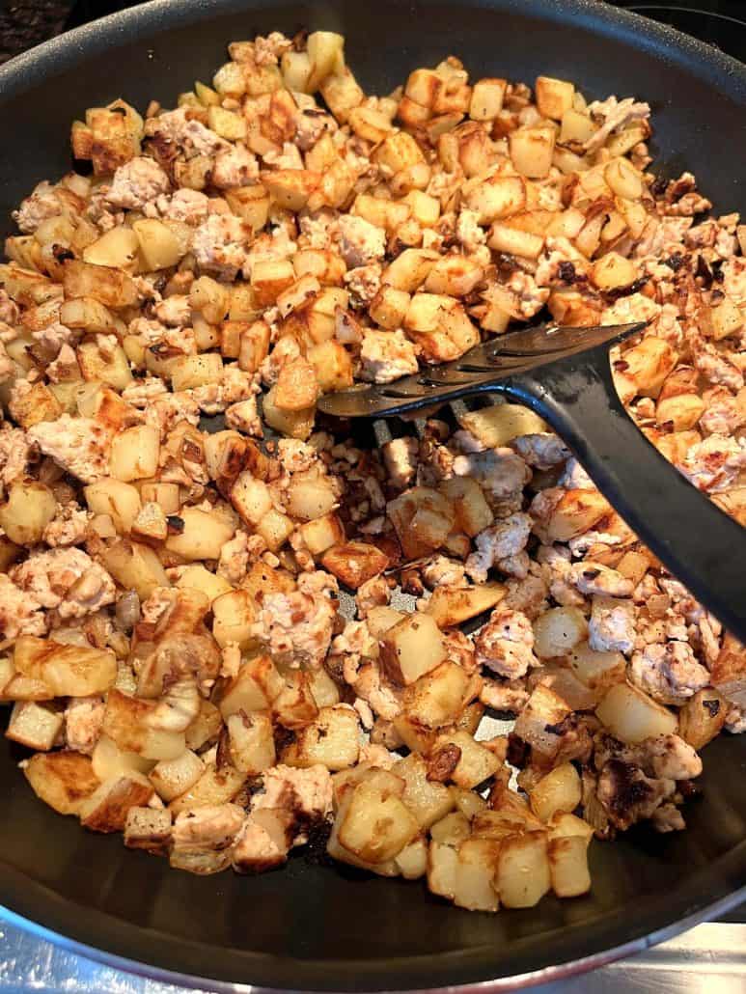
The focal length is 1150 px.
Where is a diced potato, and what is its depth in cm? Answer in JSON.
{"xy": [65, 666], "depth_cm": 30.2}
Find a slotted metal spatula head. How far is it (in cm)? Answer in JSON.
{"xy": [474, 369], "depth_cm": 32.2}
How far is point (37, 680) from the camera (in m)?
0.302
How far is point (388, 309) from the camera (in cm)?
36.8
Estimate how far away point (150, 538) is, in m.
0.329
